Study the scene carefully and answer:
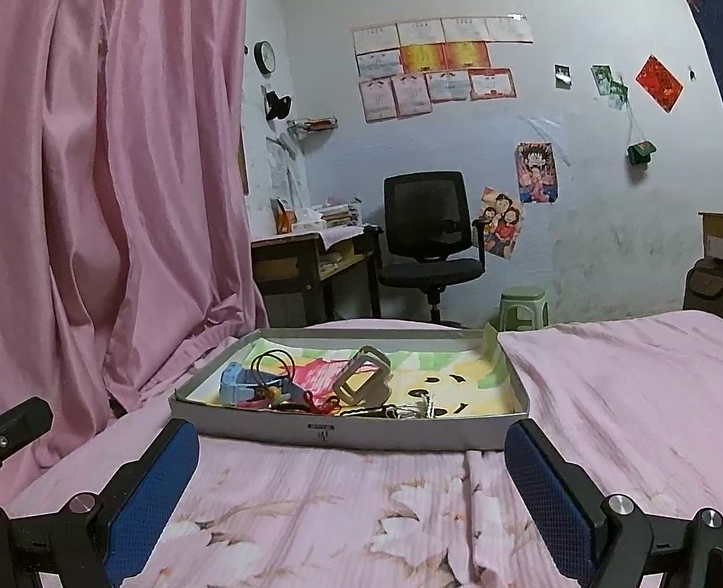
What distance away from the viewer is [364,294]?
91.12 inches

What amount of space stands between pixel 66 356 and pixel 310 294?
80.4 cm

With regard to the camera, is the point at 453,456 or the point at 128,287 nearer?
the point at 453,456

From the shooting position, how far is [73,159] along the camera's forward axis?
19.38 inches

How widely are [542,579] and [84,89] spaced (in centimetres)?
88.2

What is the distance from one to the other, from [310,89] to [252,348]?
2146 millimetres

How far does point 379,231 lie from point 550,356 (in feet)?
4.848

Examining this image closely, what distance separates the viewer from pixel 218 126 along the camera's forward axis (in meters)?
1.030

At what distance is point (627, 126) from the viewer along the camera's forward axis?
5.910ft

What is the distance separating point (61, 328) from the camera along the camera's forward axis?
0.449m

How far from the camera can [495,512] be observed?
0.211 meters

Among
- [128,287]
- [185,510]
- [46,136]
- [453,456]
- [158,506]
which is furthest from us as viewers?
[128,287]

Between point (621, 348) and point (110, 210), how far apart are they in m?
0.886

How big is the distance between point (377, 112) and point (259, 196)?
97.5 centimetres

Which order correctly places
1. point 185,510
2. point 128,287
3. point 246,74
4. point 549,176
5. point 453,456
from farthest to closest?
point 549,176 > point 246,74 > point 128,287 > point 453,456 > point 185,510

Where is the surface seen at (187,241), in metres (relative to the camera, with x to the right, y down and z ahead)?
(-0.463, -0.145, 0.938)

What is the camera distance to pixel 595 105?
6.002 feet

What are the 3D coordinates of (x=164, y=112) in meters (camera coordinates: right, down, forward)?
(-0.529, -0.504, 0.858)

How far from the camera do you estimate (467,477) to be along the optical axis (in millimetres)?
259

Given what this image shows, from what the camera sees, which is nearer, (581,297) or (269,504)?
(269,504)

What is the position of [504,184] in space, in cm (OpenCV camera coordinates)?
(83.5, -64.8, 206.3)

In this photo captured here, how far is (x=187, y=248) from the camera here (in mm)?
934

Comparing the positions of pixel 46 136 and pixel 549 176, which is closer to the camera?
pixel 46 136
